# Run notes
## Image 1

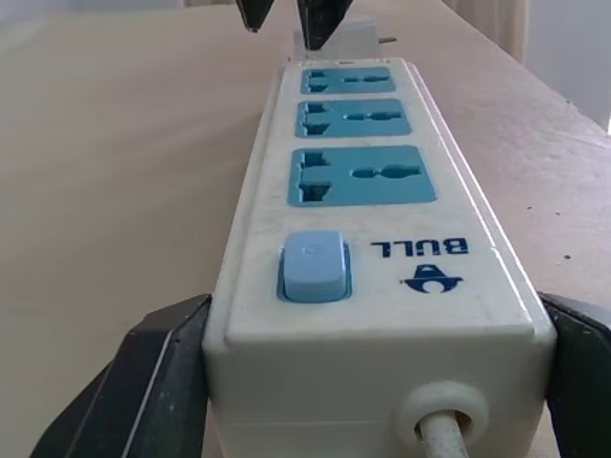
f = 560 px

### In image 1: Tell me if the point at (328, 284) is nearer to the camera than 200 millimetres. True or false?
true

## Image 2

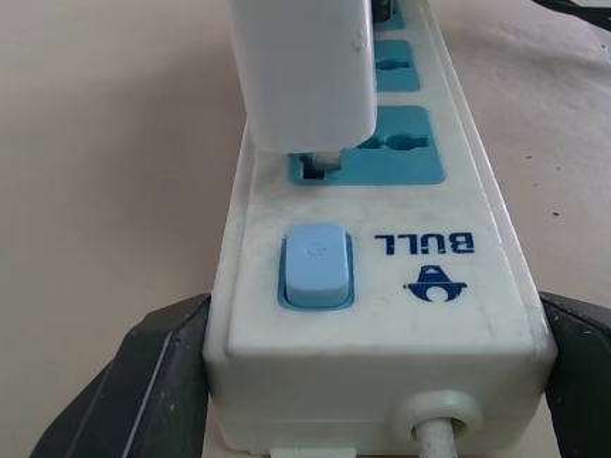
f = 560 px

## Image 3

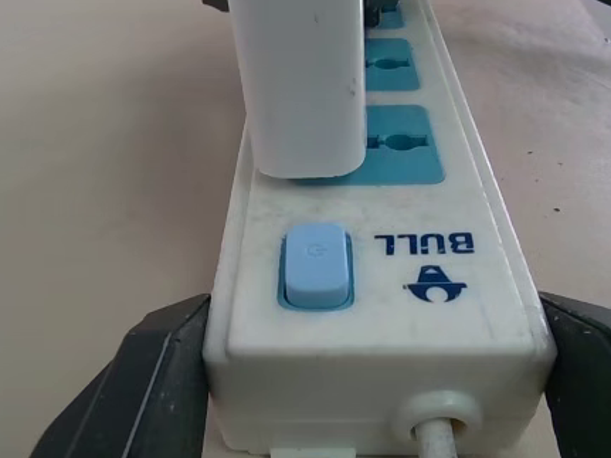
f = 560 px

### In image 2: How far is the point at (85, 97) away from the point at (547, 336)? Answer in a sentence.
It comes to 173 millimetres.

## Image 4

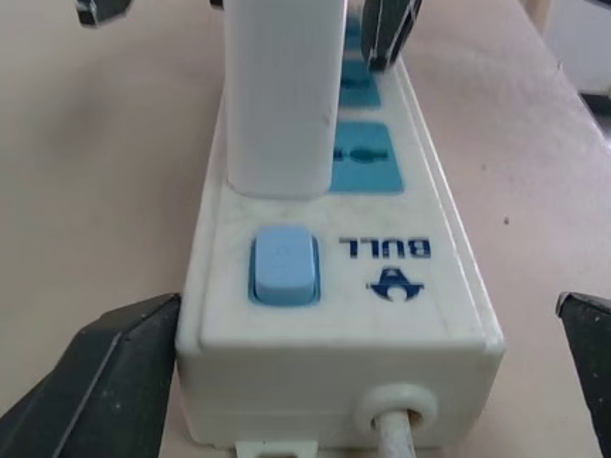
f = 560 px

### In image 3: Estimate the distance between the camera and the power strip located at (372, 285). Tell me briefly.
Around 95 millimetres.

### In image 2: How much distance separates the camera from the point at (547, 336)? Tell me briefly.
Close to 85 millimetres.

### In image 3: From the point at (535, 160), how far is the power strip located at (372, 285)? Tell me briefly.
Roughly 107 millimetres.

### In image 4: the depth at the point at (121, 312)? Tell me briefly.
Roughly 92 millimetres from the viewpoint.

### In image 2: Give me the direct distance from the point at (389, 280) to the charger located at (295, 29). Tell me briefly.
Estimated: 43 millimetres.

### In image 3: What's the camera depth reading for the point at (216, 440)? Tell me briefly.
Approximately 107 millimetres.

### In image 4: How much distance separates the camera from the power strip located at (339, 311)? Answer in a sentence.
Its depth is about 95 millimetres.

